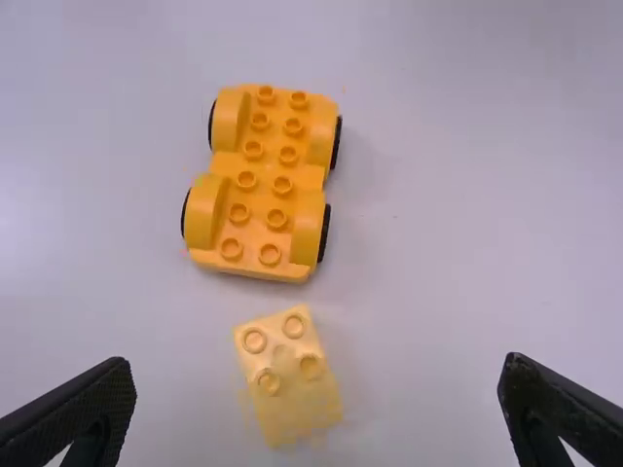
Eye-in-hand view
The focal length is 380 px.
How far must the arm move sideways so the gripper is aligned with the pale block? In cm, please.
left: 1.1 centimeters
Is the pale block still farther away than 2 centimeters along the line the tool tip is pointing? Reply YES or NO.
YES
